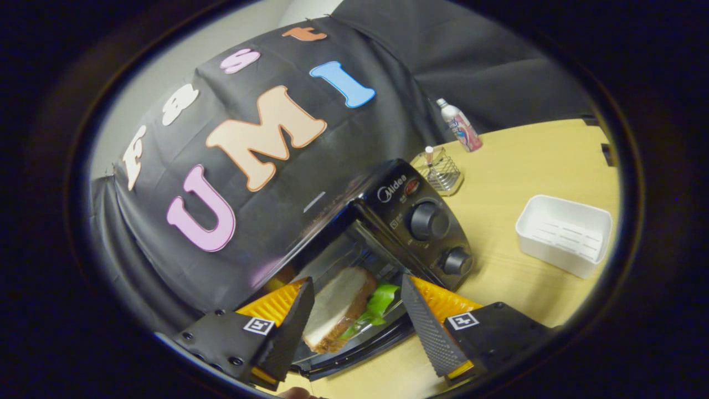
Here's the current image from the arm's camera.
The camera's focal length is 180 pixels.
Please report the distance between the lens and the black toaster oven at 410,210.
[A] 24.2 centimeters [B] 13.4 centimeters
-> [B]
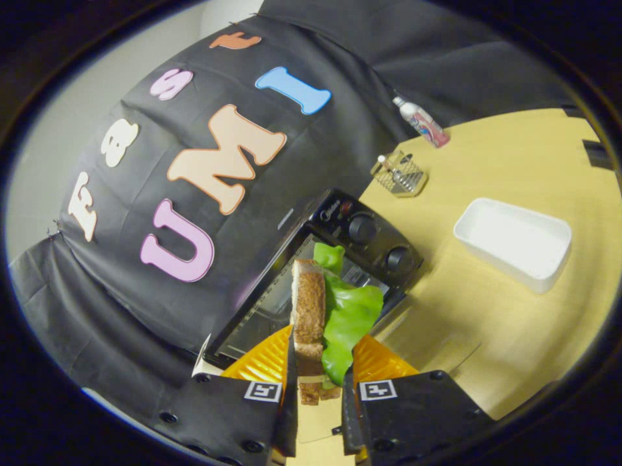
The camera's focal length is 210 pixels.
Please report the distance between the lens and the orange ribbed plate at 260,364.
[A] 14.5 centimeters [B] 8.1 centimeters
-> [B]
